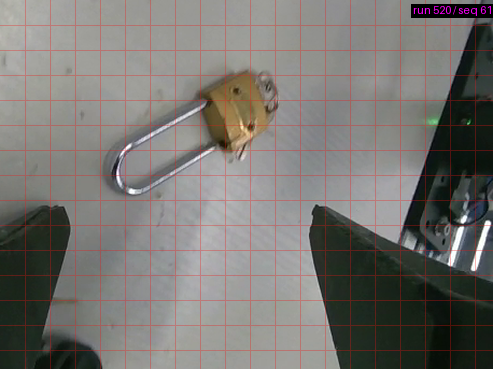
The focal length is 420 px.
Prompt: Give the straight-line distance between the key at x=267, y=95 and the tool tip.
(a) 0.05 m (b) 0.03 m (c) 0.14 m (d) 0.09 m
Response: d

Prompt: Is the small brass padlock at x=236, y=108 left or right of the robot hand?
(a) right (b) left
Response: a

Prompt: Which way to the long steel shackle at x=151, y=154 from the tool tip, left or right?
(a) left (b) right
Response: a

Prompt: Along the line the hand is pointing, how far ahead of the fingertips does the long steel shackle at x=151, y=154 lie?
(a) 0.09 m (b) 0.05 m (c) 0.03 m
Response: c

